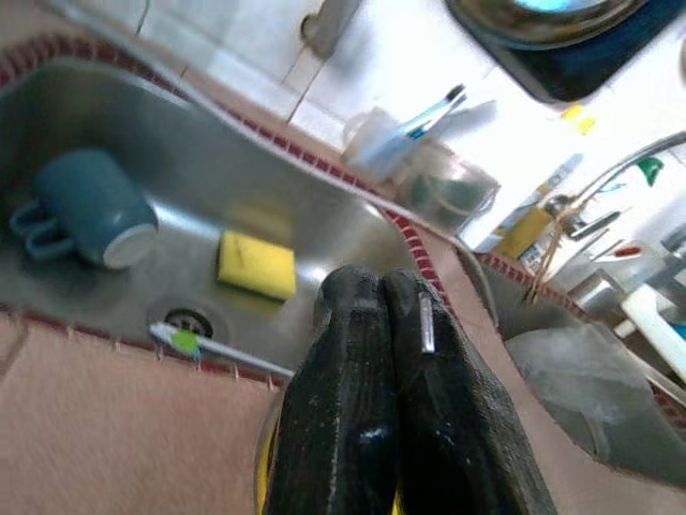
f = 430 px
The camera defines the axes x forward, y right, z up. What's the position of the yellow sponge relative to it in cm?
=> (52.8, -10.9, -1.0)
Give the 3D coordinates of the dark teal mug relative to the camera origin, in cm, with the axis convention x forward, y right, z up.
=> (38.9, -23.2, 4.1)
